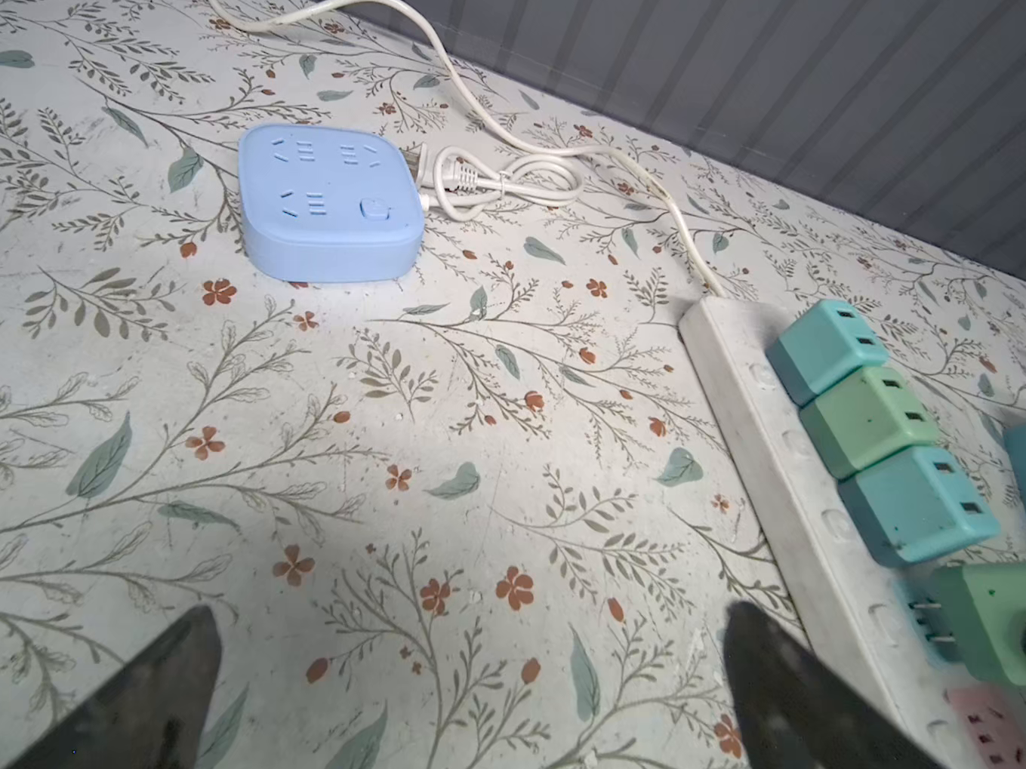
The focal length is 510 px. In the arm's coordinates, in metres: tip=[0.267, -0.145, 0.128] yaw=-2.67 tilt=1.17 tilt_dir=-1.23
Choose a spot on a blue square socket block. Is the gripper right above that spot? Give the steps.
Blue square socket block: at (829, 341)
Where the gripper would land: (367, 712)
Error right in the image ≈ 0.222 m
Error up in the image ≈ 0.155 m
Image right, in the arm's axes = (cos(yaw), sin(yaw)) = (cos(-2.67), sin(-2.67)) = (-0.891, -0.454)
Image up, in the arm's axes = (-sin(yaw), cos(yaw)) = (0.454, -0.891)
Move = error right · image right + error up · image up = 0.222 · (-0.891, -0.454) + 0.155 · (0.454, -0.891) = (-0.127, -0.239) m
New position = tip + move = (0.267, -0.145) + (-0.127, -0.239) = (0.140, -0.384) m
Length of the move = √((-0.127)² + (-0.239)²) = 0.271 m
Lined up (within 0.02 m)? 0.271 ≥ 0.02, so no
